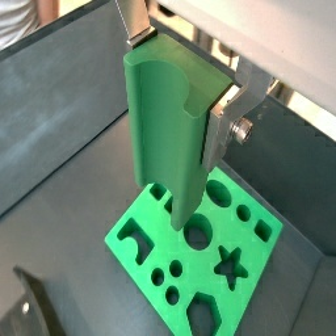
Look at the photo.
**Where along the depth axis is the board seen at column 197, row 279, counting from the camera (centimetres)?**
33.0 cm

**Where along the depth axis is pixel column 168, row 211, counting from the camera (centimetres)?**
40.6 cm

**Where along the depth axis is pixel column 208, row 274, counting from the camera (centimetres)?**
33.3 cm

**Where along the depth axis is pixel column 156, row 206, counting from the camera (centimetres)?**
38.7 cm

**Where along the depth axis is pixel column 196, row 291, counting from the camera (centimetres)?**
32.2 cm

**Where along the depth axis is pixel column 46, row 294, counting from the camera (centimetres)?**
36.7 cm

